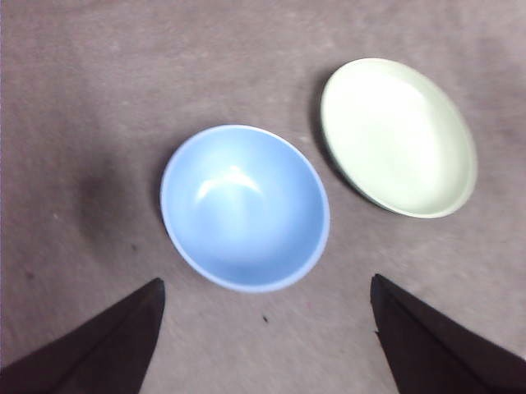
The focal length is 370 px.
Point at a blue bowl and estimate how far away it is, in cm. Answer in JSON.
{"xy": [245, 204], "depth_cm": 34.3}
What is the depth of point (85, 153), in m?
0.318
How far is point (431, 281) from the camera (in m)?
0.394
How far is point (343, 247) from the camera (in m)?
0.373
